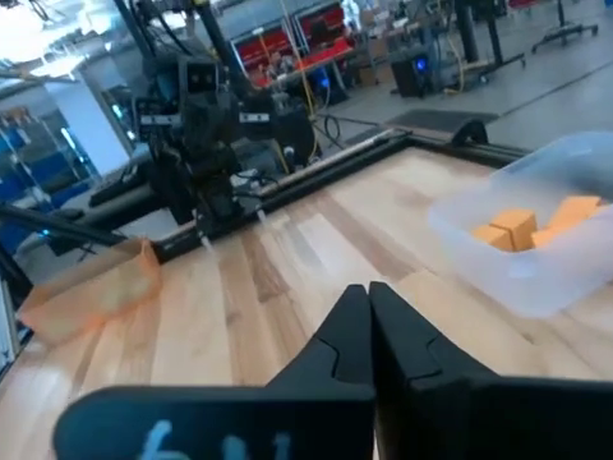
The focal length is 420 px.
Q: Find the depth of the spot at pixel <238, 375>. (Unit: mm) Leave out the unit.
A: 381
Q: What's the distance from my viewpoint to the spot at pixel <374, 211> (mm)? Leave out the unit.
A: 577
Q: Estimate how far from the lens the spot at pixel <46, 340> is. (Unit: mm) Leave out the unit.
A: 592
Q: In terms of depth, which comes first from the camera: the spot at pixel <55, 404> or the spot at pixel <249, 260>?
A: spot at pixel <55, 404>
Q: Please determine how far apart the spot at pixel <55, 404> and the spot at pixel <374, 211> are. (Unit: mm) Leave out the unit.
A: 447
